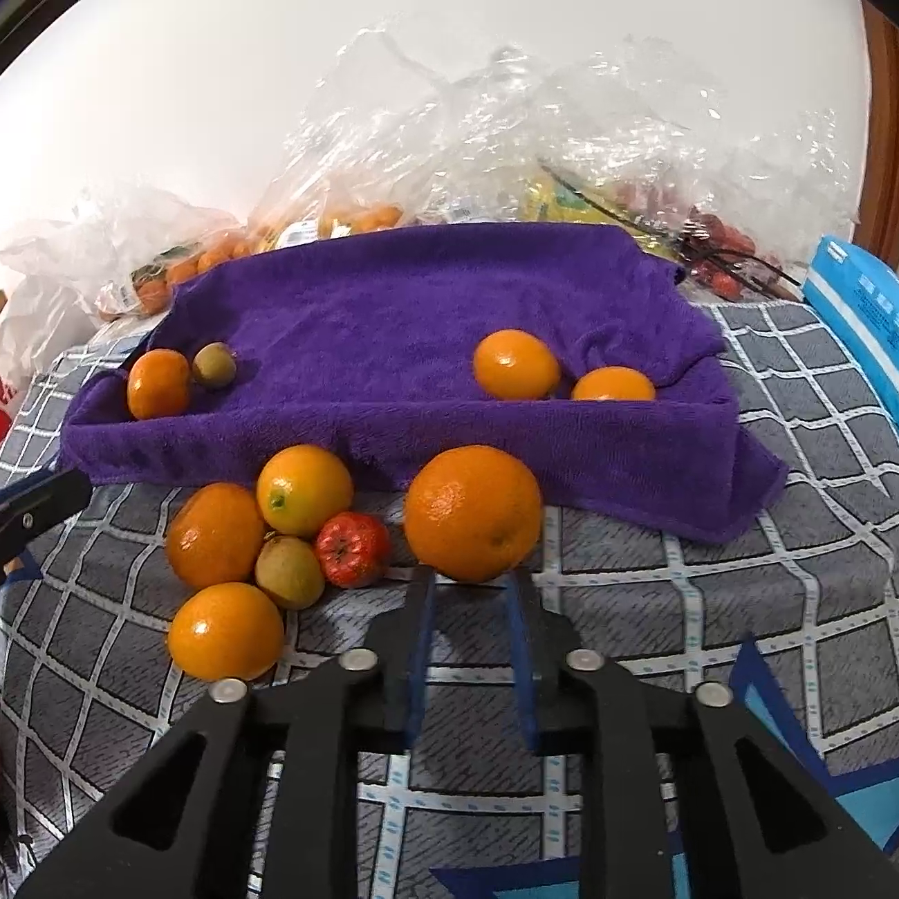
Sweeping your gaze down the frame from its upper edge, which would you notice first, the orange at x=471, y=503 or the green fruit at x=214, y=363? The green fruit.
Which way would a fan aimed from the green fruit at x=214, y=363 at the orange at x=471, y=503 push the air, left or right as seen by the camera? Right.
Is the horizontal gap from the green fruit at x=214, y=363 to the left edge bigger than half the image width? No.
